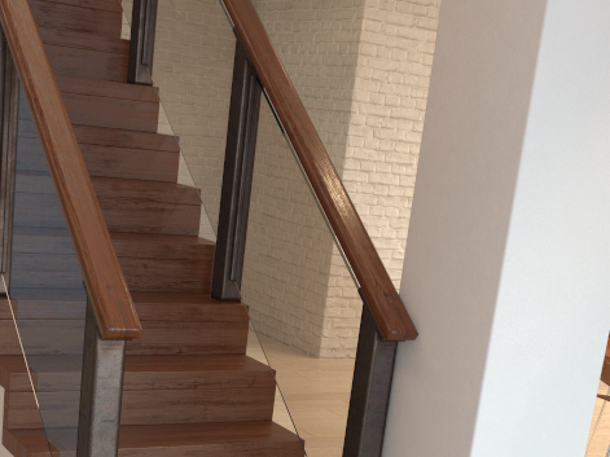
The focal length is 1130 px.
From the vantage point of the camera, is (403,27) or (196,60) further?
(403,27)

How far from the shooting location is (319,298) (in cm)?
377

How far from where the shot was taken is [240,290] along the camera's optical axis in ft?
13.9

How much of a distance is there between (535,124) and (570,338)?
628mm

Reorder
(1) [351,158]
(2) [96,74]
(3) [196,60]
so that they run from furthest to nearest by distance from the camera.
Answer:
(1) [351,158], (2) [96,74], (3) [196,60]

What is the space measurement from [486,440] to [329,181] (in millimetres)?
1040

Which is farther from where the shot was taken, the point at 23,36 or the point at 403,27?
the point at 403,27

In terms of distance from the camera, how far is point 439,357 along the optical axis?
3.31m

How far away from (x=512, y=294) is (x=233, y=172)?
1.44m

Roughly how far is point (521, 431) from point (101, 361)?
1.22 meters

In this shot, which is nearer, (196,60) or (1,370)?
(1,370)

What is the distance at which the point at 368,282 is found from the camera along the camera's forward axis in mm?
3468

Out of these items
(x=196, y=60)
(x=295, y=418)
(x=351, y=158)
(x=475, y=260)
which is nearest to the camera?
(x=475, y=260)

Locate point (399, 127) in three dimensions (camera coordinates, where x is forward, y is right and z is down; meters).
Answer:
(8.12, 0.65, -0.67)

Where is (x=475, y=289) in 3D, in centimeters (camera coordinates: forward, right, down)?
(319, 47, 17)

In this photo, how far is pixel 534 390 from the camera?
324 cm

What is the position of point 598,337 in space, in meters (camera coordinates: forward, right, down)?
(3.34, 0.86, 0.32)

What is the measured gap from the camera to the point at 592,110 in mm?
3184

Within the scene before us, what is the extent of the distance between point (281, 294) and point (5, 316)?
0.95m

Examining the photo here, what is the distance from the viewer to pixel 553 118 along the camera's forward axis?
123 inches

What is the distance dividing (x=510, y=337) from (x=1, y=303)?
1707 mm

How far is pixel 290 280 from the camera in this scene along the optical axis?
3935 mm

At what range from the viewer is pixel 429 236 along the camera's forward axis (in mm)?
3390
